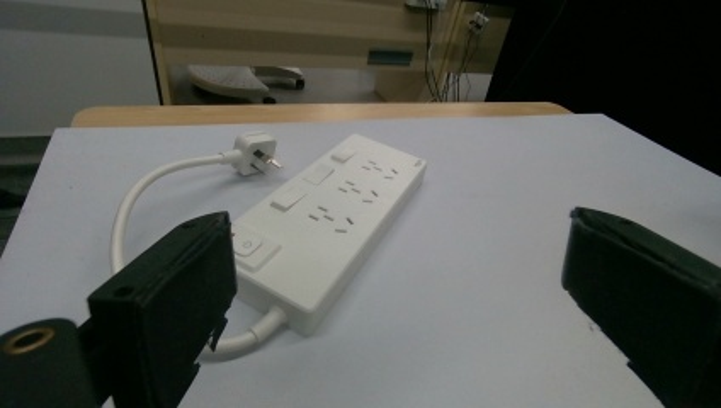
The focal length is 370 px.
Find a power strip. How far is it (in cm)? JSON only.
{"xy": [306, 235], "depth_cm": 25.7}
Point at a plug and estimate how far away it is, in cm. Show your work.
Location: (255, 143)
Edges: (250, 132), (258, 171)
Apparent span = sqrt((258 - 250)^2 + (171 - 132)^2) = 40 px
True span ≈ 3.4 cm
Distance = focal length * true span / apparent span = 370 * 3.4 / 40 = 31.4 cm
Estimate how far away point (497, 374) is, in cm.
22.4
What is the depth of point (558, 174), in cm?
44.9
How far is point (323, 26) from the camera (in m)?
1.406
